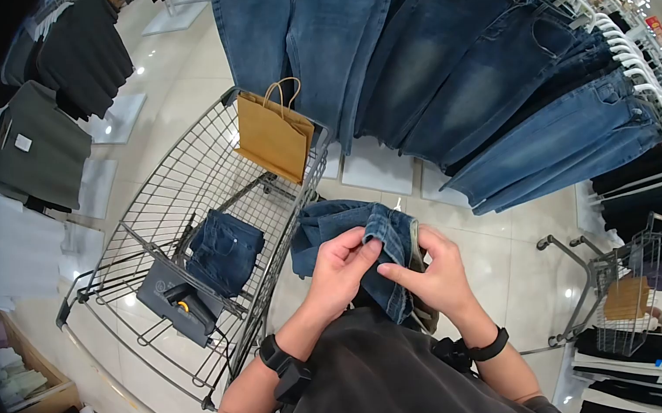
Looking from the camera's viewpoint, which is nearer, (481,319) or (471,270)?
(481,319)

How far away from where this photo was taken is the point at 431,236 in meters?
0.30

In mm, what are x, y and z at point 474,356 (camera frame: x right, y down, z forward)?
(184, 198, 275)

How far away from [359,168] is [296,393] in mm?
1348

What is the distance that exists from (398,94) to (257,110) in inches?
17.73

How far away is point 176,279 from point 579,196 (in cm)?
313.4

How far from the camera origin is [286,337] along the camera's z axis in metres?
0.30

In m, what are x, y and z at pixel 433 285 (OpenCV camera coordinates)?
(0.115, 0.089, 0.278)

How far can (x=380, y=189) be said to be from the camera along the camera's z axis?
4.782 feet

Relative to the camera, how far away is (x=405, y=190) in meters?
1.47

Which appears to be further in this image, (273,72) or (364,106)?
(364,106)

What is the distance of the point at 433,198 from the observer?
59.32 inches

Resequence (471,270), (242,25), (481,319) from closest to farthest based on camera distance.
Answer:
(481,319)
(242,25)
(471,270)

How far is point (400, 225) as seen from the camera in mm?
310

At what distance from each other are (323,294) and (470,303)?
0.572 ft

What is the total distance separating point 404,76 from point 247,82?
1.618 feet

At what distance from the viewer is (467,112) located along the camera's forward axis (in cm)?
75.0

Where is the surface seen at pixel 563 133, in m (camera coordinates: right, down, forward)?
(0.721, -0.264, 0.593)

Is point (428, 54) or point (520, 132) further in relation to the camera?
point (520, 132)

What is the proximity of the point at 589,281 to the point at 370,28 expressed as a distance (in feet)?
6.45

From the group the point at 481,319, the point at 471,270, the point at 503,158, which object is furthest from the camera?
the point at 471,270

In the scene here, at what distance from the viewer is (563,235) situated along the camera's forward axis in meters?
1.73

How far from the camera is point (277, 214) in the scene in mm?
943
